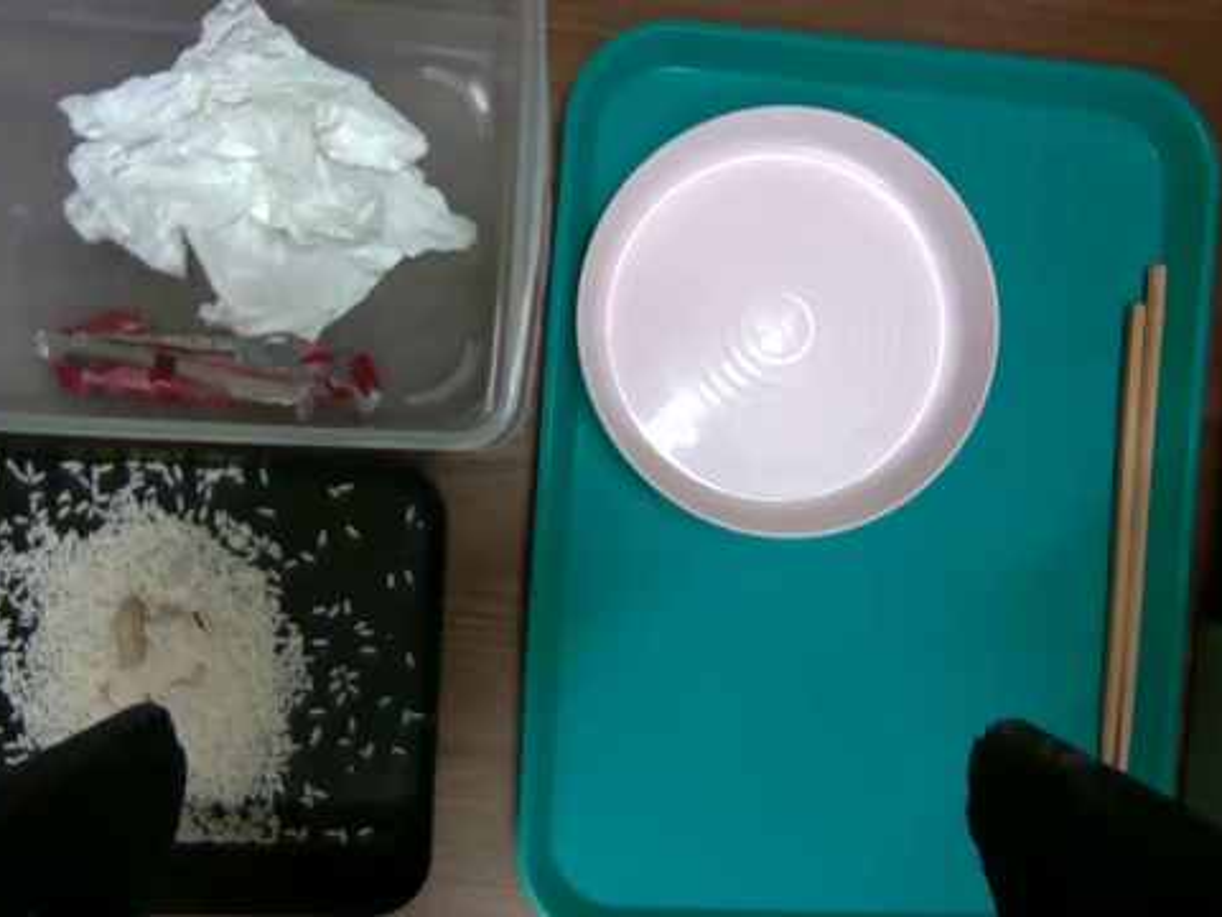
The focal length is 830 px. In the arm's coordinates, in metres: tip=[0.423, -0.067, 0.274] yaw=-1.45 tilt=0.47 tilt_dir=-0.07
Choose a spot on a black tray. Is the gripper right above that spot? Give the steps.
Black tray: pixel (319, 874)
Where the gripper would land: (519, 537)
Offset right in the image: about -0.089 m
Offset up in the image: about -0.150 m
Image right, in the arm's axes = (cos(yaw), sin(yaw)) = (cos(-1.45), sin(-1.45)) = (0.121, -0.993)
Image up, in the arm's axes = (-sin(yaw), cos(yaw)) = (0.993, 0.121)
Move = offset right * image right + offset up * image up = -0.089 * (0.121, -0.993) + (-0.150) * (0.993, 0.121) = (-0.160, 0.070) m
Target = tip + move = (0.423, -0.067) + (-0.160, 0.070) = (0.263, 0.003) m
Length of the move = sqrt((-0.160)^2 + 0.070^2) = 0.175 m
Lined up (within 0.02 m)? 0.175 >= 0.02, so no
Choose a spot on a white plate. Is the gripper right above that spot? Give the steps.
White plate: pixel (790, 284)
Where the gripper would land: (519, 537)
Offset right in the image: about 0.122 m
Offset up in the image: about 0.115 m
Image right, in the arm's axes = (cos(yaw), sin(yaw)) = (cos(-1.45), sin(-1.45)) = (0.121, -0.993)
Image up, in the arm's axes = (-sin(yaw), cos(yaw)) = (0.993, 0.121)
Move = offset right * image right + offset up * image up = 0.122 * (0.121, -0.993) + 0.115 * (0.993, 0.121) = (0.129, -0.107) m
Target = tip + move = (0.423, -0.067) + (0.129, -0.107) = (0.552, -0.174) m
Length of the move = sqrt(0.129^2 + (-0.107)^2) = 0.168 m
Lined up (within 0.02 m)? 0.168 >= 0.02, so no
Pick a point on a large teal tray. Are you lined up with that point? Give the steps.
Large teal tray: pixel (772, 678)
Where the gripper would land: (519, 537)
Offset right in the image: about 0.117 m
Offset up in the image: about -0.067 m
Image right, in the arm's axes = (cos(yaw), sin(yaw)) = (cos(-1.45), sin(-1.45)) = (0.121, -0.993)
Image up, in the arm's axes = (-sin(yaw), cos(yaw)) = (0.993, 0.121)
Move = offset right * image right + offset up * image up = 0.117 * (0.121, -0.993) + (-0.067) * (0.993, 0.121) = (-0.052, -0.124) m
Target = tip + move = (0.423, -0.067) + (-0.052, -0.124) = (0.371, -0.191) m
Length of the move = sqrt((-0.052)^2 + (-0.124)^2) = 0.134 m
Lined up (within 0.02 m)? 0.134 >= 0.02, so no
